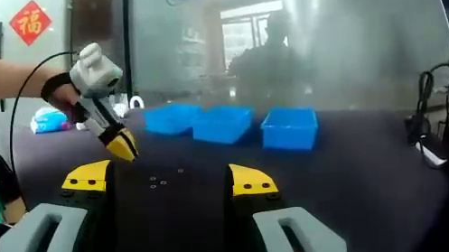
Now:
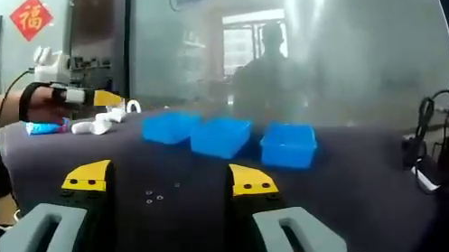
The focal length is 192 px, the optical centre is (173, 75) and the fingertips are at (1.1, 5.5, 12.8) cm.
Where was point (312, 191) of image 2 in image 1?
[314, 178]
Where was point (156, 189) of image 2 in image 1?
[159, 175]
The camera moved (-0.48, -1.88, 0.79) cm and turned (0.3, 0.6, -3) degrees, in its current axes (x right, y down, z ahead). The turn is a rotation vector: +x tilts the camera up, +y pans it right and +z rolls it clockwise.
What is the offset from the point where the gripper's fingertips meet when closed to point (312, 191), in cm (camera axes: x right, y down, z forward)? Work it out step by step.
In image 1: (314, 178)
Lens distortion: too large to triangulate
Depth ≈ 20.2 cm
Right of the camera ≈ 22.1 cm
Down from the camera ≈ 18.7 cm
Offset = (right, down, depth) - fingertips = (22.1, 18.7, 20.2) - (1.1, 5.5, 12.8) = (21.0, 13.2, 7.4) cm
Between the fingers? no
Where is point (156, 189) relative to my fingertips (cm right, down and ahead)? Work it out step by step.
In image 1: (159, 175)
Lens distortion: too large to triangulate
Depth ≈ 27.8 cm
Right of the camera ≈ -2.9 cm
Down from the camera ≈ 19.2 cm
Offset = (right, down, depth) - fingertips = (-2.9, 19.2, 27.8) - (1.1, 5.5, 12.8) = (-4.0, 13.7, 15.0) cm
Between the fingers? no
